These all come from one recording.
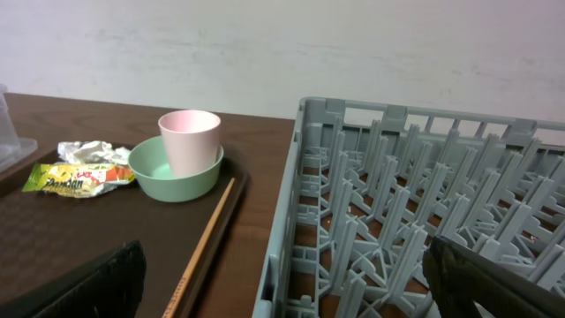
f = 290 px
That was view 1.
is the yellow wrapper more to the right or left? left
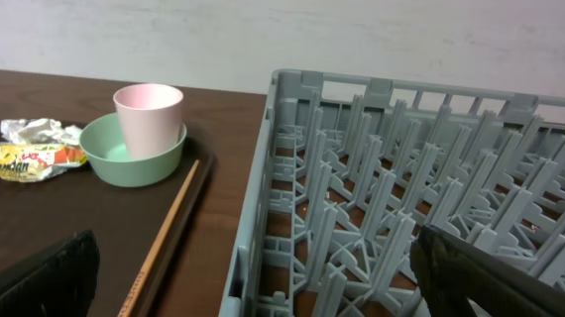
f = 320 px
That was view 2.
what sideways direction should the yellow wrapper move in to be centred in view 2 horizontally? right
